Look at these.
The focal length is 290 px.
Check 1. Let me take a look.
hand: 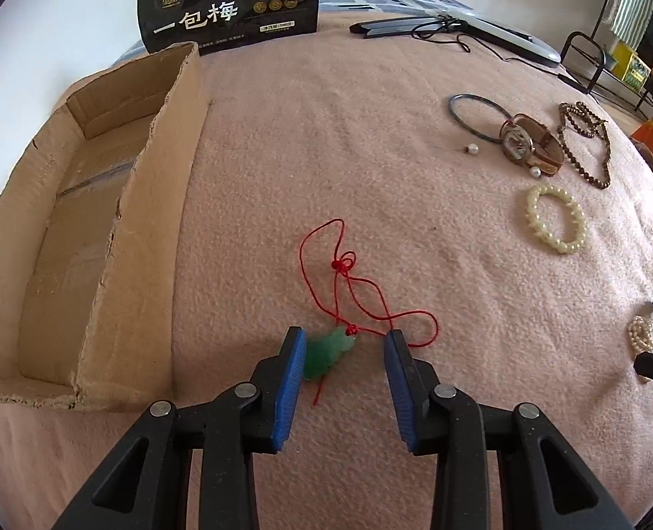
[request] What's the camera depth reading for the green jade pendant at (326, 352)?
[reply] 12.2 centimeters.
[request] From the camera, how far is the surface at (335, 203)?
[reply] 15.9 centimeters.
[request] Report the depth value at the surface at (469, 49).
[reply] 28.7 centimeters.
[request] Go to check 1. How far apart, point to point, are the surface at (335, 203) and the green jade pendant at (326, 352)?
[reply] 8.2 centimeters.
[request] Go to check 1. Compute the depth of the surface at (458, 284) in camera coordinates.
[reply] 13.6 centimeters.
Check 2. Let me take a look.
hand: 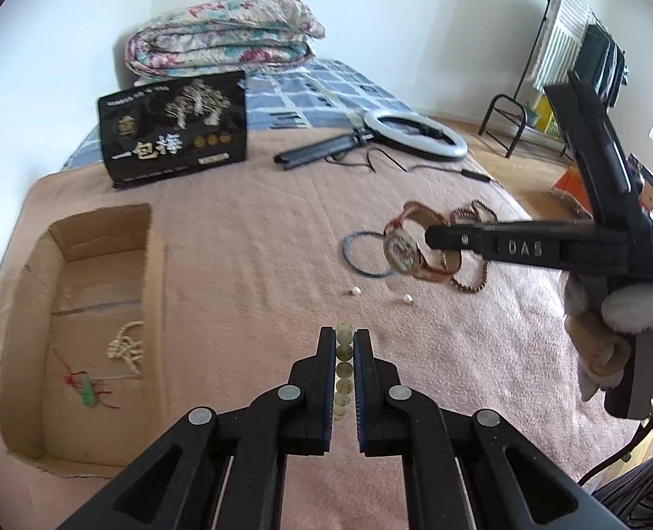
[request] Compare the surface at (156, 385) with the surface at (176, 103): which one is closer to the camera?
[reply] The surface at (156, 385).
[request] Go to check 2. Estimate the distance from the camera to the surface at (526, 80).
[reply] 121.9 centimeters.
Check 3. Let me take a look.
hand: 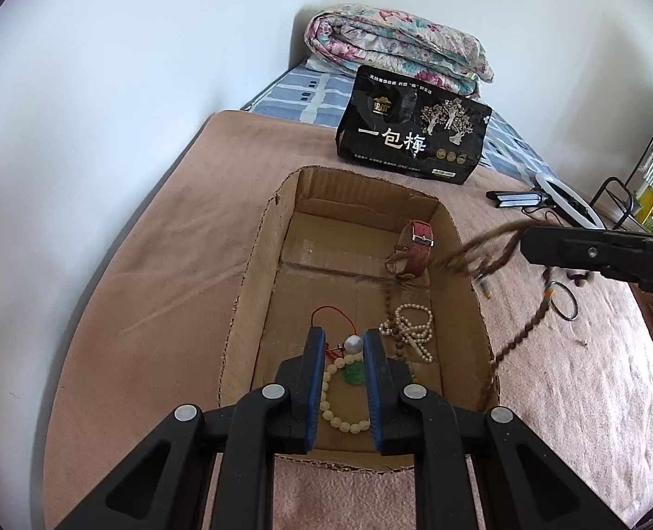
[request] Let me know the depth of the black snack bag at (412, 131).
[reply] 38.8 centimeters.
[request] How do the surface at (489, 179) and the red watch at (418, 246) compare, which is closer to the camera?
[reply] The red watch at (418, 246).
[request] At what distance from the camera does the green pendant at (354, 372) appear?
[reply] 20.6 centimeters.
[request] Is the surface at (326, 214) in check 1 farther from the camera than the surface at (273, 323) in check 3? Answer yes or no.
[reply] No.
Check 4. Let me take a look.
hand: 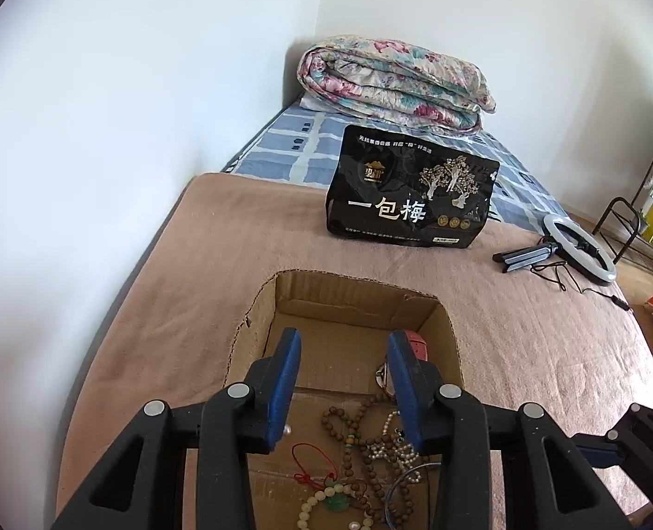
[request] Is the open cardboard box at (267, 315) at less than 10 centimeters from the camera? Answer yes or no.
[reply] No.
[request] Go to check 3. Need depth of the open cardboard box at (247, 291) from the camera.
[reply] 19.0 centimeters.
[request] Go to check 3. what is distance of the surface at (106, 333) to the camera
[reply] 19.2 centimeters.
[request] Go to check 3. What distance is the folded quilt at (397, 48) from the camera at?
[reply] 80.9 centimeters.
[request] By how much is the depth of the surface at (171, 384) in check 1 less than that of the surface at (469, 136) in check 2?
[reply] 150.4 centimeters.
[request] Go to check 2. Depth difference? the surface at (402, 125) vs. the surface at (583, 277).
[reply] 53.6 centimeters.
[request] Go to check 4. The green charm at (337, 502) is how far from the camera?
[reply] 16.1 centimeters.
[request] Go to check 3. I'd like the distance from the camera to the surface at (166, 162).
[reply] 34.7 centimeters.
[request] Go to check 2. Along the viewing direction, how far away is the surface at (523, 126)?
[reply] 134.0 centimeters.
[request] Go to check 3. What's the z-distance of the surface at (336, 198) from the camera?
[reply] 31.3 centimeters.
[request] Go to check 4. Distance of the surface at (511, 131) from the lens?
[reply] 127.3 centimeters.
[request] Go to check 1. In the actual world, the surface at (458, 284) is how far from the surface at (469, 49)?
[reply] 38.3 centimeters.
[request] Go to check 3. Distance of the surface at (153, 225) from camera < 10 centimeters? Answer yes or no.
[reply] No.
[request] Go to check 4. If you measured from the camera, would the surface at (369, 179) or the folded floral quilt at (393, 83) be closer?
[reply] The surface at (369, 179).
